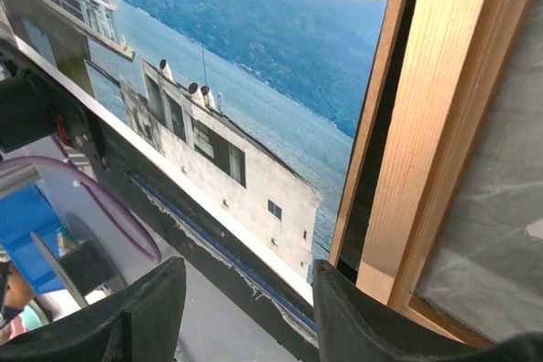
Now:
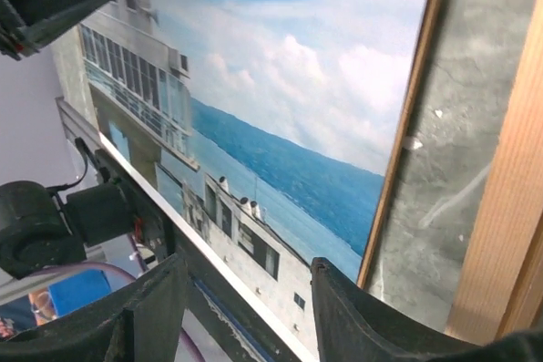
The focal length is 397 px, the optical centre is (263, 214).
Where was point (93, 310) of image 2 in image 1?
on the gripper
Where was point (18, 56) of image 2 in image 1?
out of view
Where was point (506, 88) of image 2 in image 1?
out of view
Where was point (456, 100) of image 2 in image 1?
out of view
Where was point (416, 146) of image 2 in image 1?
out of view
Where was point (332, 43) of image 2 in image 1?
out of view
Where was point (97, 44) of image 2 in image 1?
out of view
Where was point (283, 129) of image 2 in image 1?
out of view
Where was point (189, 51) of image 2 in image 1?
out of view
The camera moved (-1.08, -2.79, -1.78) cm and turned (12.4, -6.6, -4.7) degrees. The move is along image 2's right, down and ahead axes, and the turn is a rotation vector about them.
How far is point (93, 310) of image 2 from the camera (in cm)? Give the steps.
Match in image 1: it moves with the camera, so can't triangulate
Depth: about 9.2 cm
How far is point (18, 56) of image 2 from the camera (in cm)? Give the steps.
Match in image 1: out of view, so can't triangulate
Depth: about 26.1 cm
